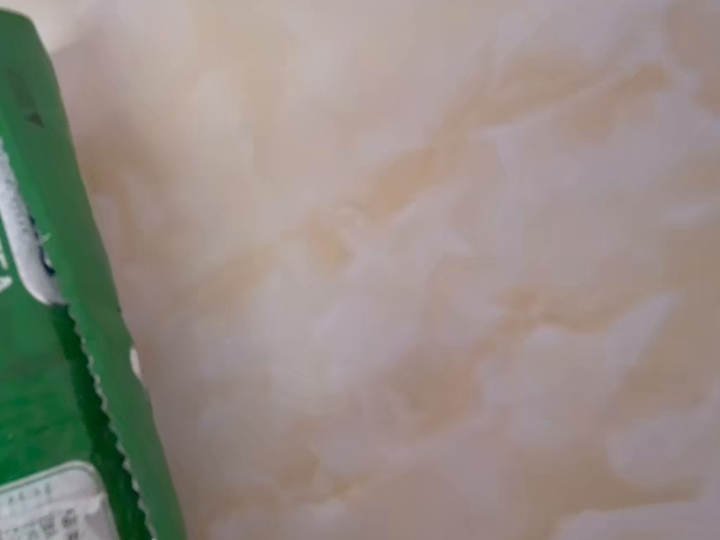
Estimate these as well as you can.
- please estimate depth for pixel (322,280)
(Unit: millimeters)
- 109 millimeters, roughly.
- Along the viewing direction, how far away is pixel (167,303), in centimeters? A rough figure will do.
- Roughly 11 centimeters from the viewpoint.
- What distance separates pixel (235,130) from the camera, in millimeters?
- 116 millimeters.
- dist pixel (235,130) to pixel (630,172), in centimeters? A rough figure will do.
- That's roughly 7 centimeters.
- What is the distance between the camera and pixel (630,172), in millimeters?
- 108 millimeters, roughly.
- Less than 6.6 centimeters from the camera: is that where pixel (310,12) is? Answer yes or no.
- no
